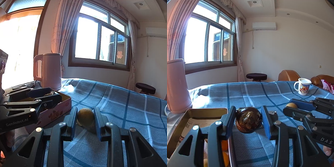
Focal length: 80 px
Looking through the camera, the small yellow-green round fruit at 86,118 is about 3.9 inches away.
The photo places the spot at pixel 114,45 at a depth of 65.5 inches.
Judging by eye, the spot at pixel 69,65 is 48.0 inches from the camera.
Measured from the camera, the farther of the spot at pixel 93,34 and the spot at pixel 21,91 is the spot at pixel 93,34.
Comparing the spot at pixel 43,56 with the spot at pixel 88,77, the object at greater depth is the spot at pixel 88,77.
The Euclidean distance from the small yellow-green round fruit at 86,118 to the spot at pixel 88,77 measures 53.6 inches.
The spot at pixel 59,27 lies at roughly 34.2 inches from the camera.
